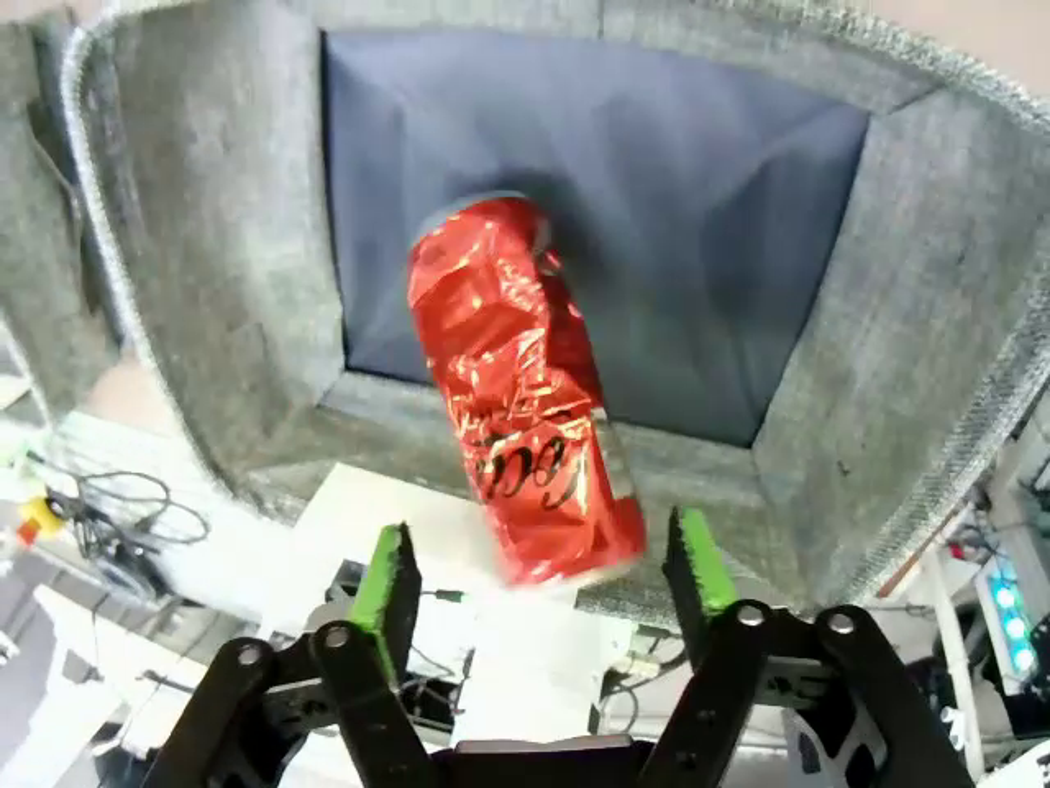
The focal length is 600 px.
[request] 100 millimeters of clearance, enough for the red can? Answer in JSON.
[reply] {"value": true}
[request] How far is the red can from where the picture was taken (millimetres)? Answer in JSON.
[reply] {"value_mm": 200}
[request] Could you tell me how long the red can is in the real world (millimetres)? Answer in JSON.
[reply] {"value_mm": 134}
